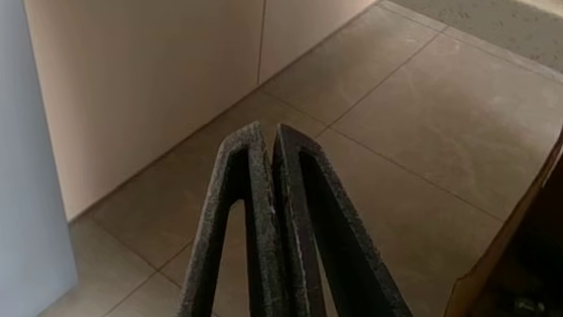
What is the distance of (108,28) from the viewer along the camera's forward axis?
104.0cm

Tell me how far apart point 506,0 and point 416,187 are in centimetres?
101.2

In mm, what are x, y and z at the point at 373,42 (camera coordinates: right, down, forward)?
(247, -320, 1841)

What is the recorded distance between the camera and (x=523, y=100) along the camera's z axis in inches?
67.88

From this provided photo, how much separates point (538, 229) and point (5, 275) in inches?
37.75

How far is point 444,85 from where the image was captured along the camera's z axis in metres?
1.737

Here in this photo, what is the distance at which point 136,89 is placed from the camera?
1.171 m

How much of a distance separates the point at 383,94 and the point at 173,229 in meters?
0.683

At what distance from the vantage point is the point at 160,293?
1.215 meters

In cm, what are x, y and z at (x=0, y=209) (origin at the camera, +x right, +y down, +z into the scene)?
(-41.7, 7.6, 92.8)

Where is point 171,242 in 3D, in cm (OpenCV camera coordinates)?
(-22.4, 16.7, 129.5)

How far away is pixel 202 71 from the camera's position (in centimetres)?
132.1

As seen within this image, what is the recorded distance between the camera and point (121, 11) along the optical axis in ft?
3.433

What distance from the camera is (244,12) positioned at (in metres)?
1.347

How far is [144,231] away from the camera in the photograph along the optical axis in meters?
1.302

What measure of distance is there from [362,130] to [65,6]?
0.837 meters
